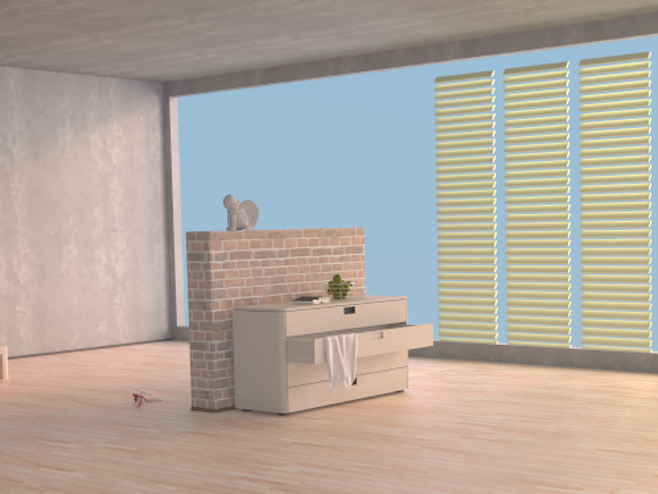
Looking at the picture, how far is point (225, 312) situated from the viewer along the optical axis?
6.88 metres

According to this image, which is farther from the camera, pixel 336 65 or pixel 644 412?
pixel 336 65

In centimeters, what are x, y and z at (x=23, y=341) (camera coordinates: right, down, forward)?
(-263, 82, 1012)

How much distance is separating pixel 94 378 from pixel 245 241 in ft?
7.23

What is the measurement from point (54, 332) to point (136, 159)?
1837 millimetres

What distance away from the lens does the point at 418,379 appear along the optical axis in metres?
8.03

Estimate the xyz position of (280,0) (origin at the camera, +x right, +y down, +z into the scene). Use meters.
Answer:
(-0.30, -1.52, 7.36)

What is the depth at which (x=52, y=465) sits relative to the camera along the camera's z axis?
5.38 meters

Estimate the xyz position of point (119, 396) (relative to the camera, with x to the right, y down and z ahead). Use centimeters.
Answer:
(-135, 97, 757)

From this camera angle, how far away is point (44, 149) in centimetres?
1032

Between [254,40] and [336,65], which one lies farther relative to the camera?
[336,65]

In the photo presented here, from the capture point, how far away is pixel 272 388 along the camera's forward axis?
664 cm

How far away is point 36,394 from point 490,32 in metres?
4.15

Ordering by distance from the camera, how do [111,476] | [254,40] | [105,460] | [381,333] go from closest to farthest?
1. [111,476]
2. [105,460]
3. [381,333]
4. [254,40]

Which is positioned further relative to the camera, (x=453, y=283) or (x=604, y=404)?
(x=453, y=283)

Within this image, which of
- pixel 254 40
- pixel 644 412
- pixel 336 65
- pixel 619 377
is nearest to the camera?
pixel 644 412

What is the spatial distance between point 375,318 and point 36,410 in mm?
2133

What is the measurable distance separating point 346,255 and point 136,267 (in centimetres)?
387

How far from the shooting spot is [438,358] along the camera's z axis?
9.28 meters

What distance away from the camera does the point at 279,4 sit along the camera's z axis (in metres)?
7.49

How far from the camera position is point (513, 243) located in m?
8.85

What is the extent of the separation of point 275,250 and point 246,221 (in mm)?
270

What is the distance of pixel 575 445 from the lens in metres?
5.52
